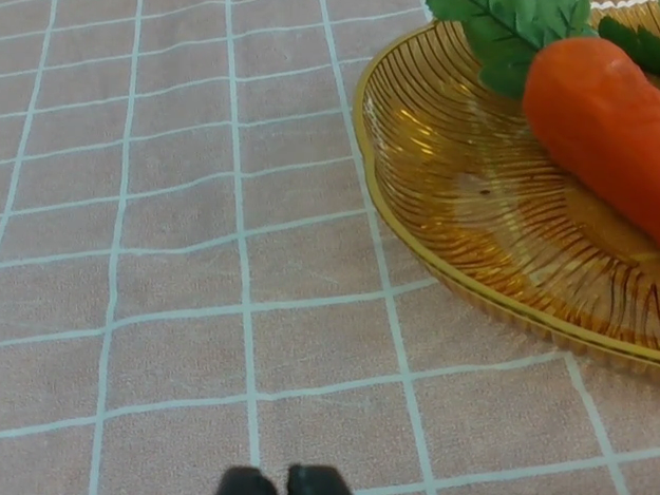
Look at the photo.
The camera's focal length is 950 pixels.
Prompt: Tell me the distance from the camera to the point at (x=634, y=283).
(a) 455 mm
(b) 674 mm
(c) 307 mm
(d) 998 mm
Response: c

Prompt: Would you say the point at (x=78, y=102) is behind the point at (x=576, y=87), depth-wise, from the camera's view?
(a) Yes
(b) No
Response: a

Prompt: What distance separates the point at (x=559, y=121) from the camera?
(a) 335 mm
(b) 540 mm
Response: a

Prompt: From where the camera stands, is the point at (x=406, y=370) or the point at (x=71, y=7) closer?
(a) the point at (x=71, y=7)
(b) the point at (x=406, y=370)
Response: b

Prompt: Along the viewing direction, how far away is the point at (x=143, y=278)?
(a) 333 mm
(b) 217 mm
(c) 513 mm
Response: a

